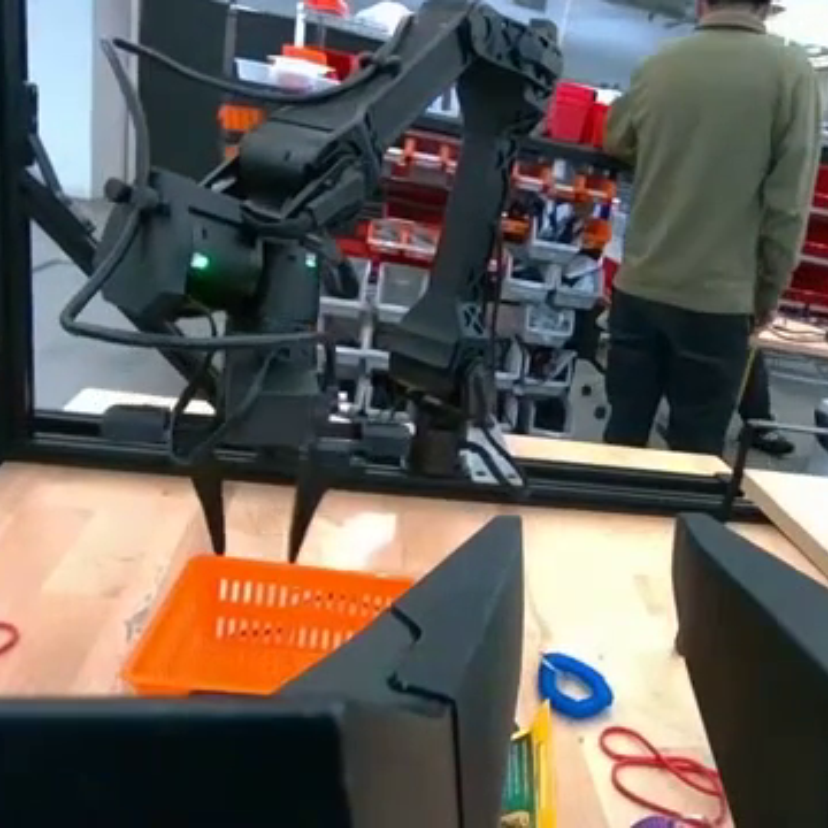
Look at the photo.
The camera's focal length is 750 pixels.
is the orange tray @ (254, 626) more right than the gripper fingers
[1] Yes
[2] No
2
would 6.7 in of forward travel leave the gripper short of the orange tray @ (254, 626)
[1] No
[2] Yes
2
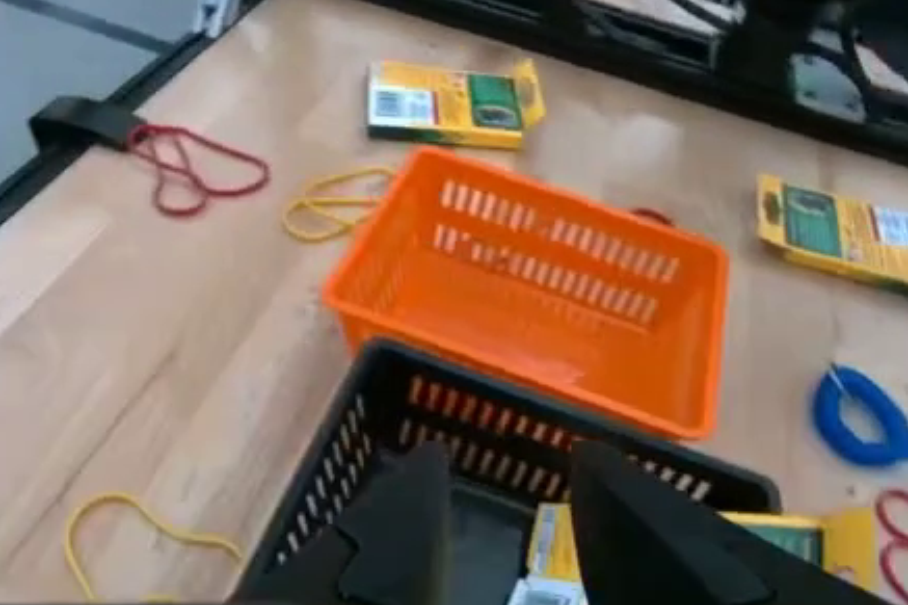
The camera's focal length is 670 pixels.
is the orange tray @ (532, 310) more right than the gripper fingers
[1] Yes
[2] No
1
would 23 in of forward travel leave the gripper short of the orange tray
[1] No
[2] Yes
1
